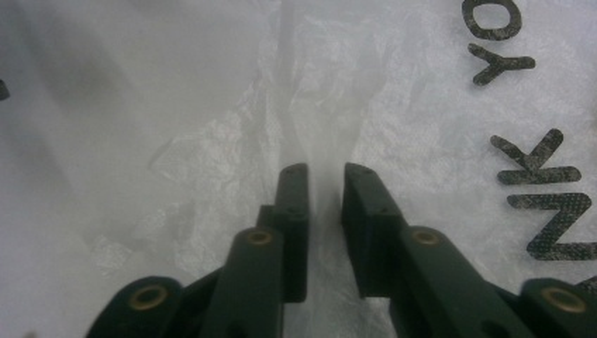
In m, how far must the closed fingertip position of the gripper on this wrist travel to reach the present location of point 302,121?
0.028

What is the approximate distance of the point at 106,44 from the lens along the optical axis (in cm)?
15.2

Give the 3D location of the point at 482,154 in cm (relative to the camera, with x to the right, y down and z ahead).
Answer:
(7.3, -0.6, 12.0)

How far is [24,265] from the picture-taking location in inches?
4.37

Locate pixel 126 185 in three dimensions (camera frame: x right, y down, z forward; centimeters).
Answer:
(-6.9, 0.6, 12.2)

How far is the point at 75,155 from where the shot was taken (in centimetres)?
12.8

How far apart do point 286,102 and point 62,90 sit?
10.4 centimetres

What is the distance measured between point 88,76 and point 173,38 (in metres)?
0.044

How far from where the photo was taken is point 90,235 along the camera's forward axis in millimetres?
115

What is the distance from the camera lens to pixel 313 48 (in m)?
0.145

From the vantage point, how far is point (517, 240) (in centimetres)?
10.7

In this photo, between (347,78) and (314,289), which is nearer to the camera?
(314,289)

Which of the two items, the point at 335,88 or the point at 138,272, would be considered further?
the point at 335,88

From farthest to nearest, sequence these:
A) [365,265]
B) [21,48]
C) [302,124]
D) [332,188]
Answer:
[21,48], [302,124], [332,188], [365,265]

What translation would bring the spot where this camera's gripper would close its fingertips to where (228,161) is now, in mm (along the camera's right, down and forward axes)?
(-37, -10, 12)

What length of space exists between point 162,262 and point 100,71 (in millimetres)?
101

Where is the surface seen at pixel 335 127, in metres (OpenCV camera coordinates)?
(0.014, -0.015, 0.111)

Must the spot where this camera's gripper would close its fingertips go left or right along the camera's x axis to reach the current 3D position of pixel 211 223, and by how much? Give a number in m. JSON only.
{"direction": "left", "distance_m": 0.038}

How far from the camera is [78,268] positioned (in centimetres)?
11.0

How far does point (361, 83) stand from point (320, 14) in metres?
0.046

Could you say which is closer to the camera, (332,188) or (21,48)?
(332,188)

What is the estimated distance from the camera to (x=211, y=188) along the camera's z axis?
121 millimetres

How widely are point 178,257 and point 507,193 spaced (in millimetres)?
120

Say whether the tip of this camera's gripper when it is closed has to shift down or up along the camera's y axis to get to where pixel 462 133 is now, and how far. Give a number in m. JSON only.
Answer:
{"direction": "up", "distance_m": 0.021}

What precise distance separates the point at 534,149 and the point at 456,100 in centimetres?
3.5

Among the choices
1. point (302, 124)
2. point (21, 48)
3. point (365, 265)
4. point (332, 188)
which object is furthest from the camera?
point (21, 48)

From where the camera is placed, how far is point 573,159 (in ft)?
0.381
